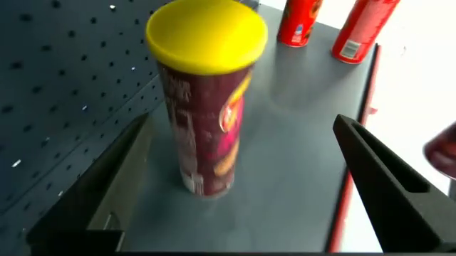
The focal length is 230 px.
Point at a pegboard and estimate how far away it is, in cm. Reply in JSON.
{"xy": [80, 82], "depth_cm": 23.3}
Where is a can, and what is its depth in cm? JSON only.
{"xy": [371, 13], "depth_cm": 38.2}
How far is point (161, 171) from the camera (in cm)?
30.3
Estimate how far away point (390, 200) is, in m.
0.08
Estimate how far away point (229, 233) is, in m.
0.26
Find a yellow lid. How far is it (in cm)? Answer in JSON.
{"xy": [206, 34], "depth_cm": 13.0}
